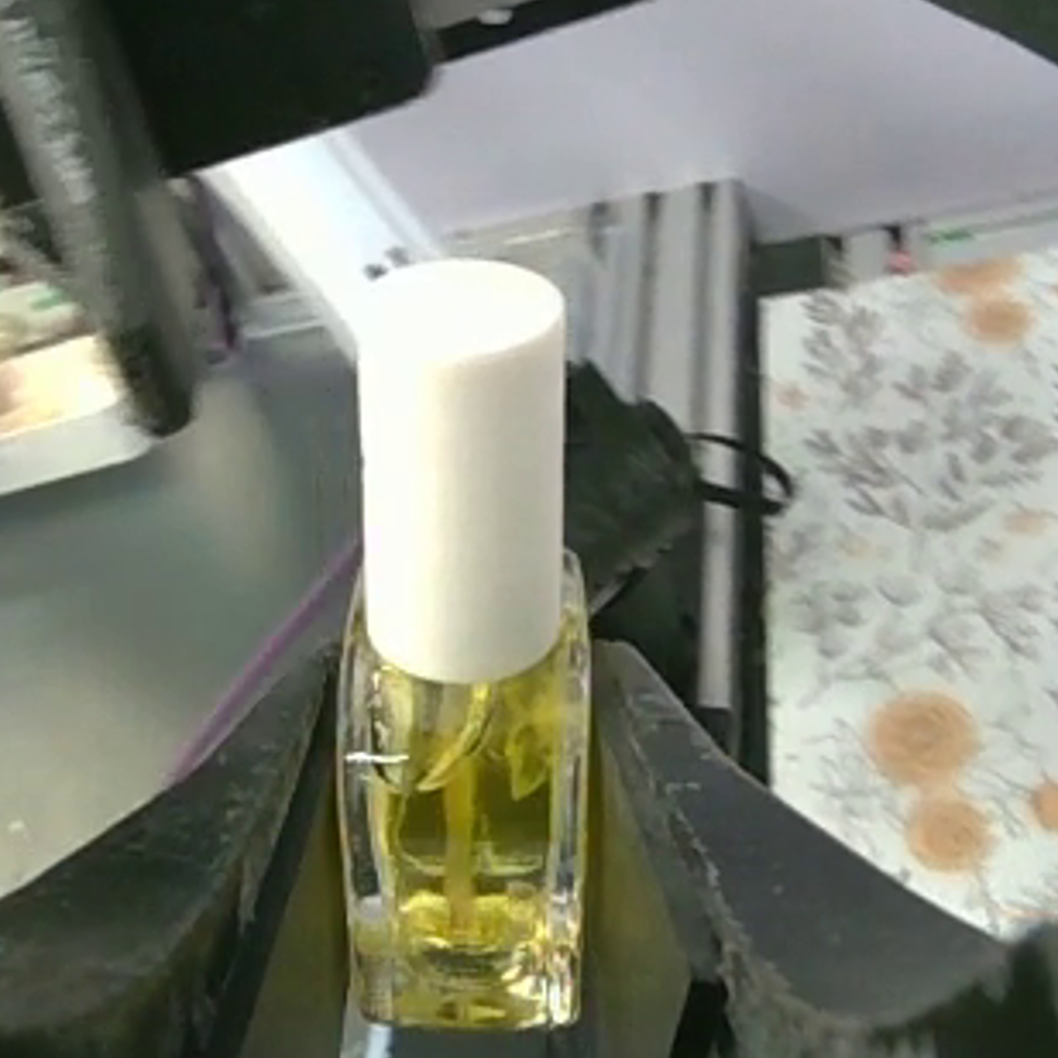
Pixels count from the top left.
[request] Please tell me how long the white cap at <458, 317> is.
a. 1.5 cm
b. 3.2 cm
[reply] b.
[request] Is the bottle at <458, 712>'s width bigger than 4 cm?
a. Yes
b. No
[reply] b.
